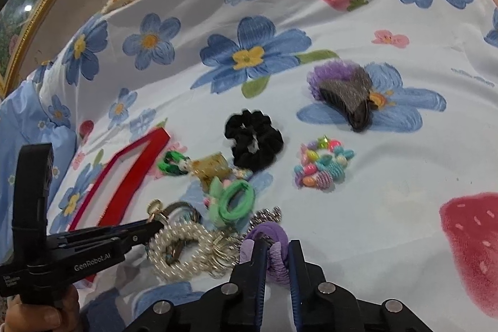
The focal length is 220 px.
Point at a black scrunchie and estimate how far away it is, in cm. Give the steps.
Location: (249, 129)
Endpoints: (233, 146), (279, 131)
Span in pixels = √((279 - 233)² + (146 - 131)²) = 48 px
Physical span ≈ 5.2 cm
Depth = focal length × physical span / span in pixels = 220 × 5.2 / 48 = 23.8 cm
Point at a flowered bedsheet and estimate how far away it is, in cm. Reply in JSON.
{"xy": [441, 218], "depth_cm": 11.8}
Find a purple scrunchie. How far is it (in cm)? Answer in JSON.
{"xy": [279, 250], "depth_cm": 12.0}
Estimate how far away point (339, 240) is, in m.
0.145
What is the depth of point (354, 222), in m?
0.150
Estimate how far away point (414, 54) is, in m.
0.286
